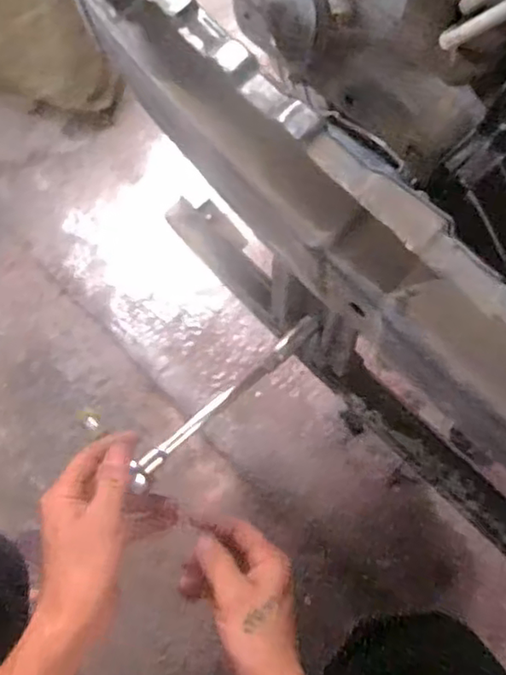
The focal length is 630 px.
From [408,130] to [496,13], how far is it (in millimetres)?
130

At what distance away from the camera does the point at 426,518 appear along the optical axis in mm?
881

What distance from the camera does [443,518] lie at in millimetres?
877

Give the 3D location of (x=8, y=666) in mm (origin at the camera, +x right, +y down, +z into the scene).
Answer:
(-160, 216, 413)

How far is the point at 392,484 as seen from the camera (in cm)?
91.1

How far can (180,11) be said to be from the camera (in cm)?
40.1

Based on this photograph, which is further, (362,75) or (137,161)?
(137,161)

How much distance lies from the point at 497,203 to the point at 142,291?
65.6 centimetres

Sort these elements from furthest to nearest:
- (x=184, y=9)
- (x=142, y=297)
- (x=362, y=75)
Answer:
(x=142, y=297) → (x=362, y=75) → (x=184, y=9)

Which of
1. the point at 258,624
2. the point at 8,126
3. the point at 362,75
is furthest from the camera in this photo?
the point at 8,126

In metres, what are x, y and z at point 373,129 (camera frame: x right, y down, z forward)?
(0.099, -0.172, 0.525)

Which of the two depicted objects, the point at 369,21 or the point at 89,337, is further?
the point at 89,337

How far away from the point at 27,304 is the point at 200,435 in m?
0.366

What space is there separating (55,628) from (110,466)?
113 millimetres

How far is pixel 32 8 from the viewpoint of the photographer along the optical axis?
1.072 m

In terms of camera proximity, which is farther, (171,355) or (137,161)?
(137,161)

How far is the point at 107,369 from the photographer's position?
0.991 metres

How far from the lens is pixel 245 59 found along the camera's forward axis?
15.18 inches

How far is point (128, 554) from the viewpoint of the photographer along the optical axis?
33.74 inches

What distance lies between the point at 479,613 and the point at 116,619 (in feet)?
1.545

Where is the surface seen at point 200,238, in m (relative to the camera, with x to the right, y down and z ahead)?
(-0.058, -0.108, 0.694)

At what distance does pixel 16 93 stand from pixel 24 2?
0.613ft

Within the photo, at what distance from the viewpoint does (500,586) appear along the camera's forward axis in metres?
0.831
